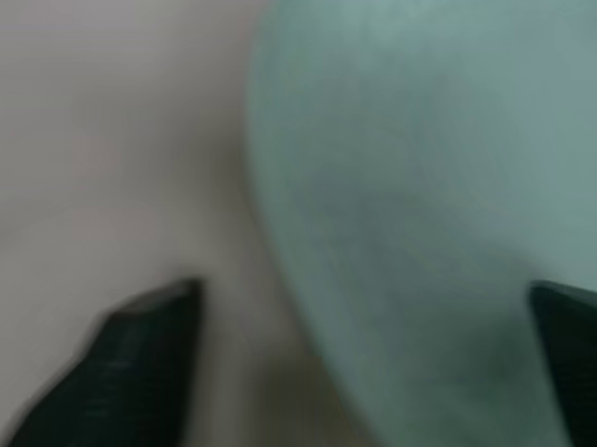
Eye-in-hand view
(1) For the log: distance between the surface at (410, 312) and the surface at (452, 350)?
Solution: About 1.1 centimetres.
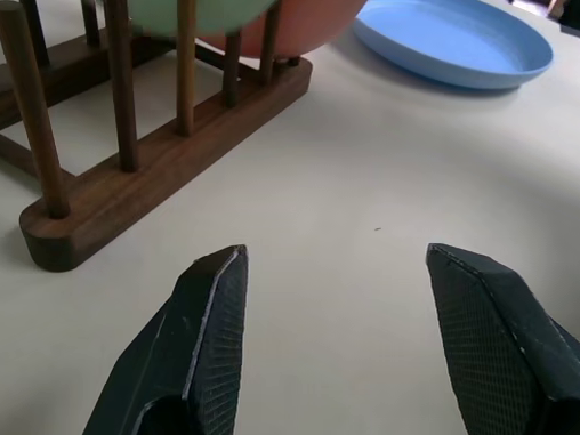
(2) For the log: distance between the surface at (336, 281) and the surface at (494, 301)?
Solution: About 13.1 centimetres.
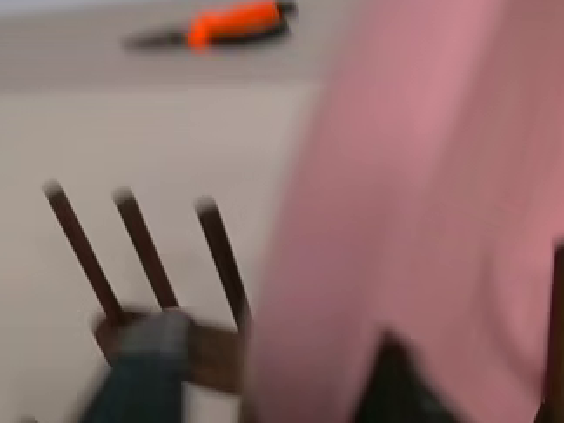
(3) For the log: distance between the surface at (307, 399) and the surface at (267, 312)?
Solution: About 1.0 centimetres.
